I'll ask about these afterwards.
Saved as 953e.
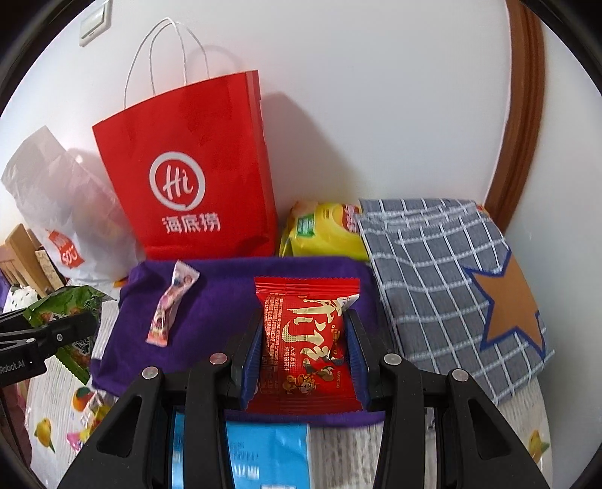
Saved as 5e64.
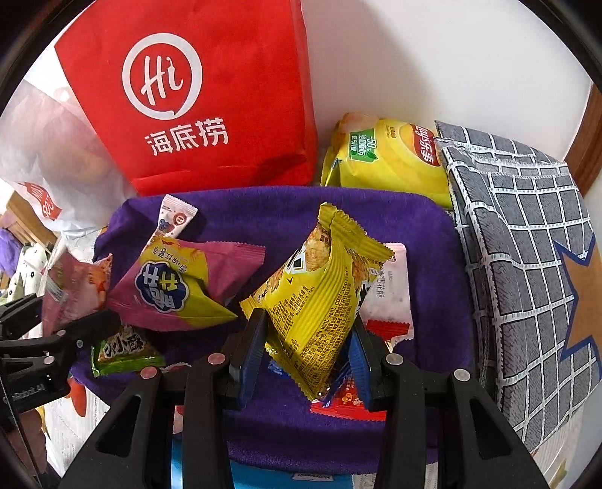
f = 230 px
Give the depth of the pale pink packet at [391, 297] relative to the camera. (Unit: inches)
6.1 inches.
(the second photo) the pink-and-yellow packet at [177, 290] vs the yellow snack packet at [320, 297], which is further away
The pink-and-yellow packet.
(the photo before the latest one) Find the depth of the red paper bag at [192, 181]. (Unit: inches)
9.8 inches.
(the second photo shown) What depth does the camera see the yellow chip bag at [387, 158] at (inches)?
7.8 inches.
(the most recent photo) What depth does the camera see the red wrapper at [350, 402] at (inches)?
4.9 inches.
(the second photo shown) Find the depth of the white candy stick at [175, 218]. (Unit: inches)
7.8 inches.
